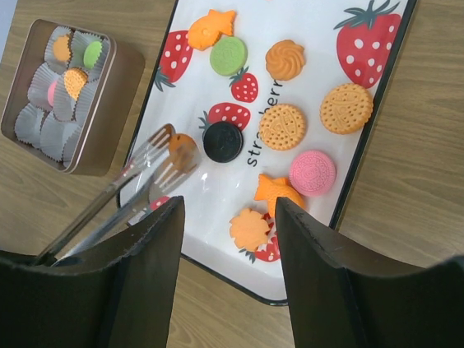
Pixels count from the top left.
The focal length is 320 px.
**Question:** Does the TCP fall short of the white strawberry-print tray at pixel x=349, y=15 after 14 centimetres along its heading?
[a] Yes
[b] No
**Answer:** a

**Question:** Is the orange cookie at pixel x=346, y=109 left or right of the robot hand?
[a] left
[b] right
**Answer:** b

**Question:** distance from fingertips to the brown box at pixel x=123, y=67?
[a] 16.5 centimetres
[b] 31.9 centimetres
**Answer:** b

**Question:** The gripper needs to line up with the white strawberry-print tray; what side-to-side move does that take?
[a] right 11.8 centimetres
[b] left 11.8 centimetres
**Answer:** a

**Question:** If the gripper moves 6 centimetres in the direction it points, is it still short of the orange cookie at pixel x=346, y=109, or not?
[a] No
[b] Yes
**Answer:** b

